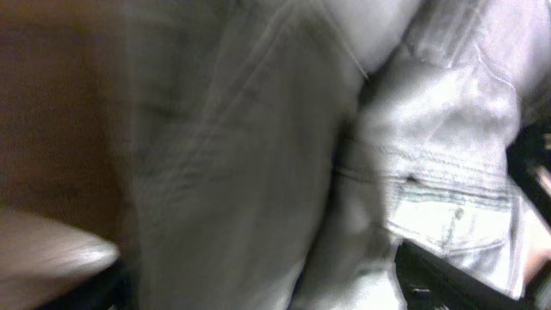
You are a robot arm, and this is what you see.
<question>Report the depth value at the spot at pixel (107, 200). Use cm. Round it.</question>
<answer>8 cm.</answer>
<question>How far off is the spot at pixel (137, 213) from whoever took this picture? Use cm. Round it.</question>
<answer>The camera is 9 cm from the spot at pixel (137, 213).</answer>
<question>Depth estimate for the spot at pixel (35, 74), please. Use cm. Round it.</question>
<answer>I'd estimate 7 cm.</answer>
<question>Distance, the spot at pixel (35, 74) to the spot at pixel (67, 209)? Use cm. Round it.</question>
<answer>About 4 cm, straight-line.</answer>
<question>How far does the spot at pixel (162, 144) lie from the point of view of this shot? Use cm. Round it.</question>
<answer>Depth: 9 cm.</answer>
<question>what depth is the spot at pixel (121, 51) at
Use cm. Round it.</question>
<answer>Roughly 8 cm from the viewpoint.</answer>
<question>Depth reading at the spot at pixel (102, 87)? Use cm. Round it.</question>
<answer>That's 7 cm.</answer>
